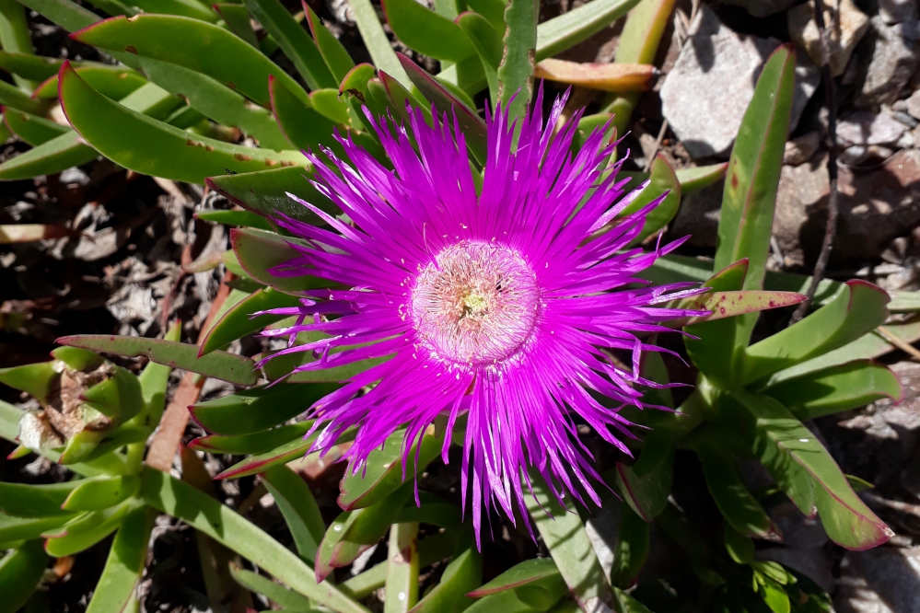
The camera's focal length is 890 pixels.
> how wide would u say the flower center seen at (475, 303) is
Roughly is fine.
28 millimeters
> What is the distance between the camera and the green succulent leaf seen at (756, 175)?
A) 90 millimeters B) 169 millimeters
B) 169 millimeters
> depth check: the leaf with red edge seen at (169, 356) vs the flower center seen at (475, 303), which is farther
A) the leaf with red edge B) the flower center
B) the flower center
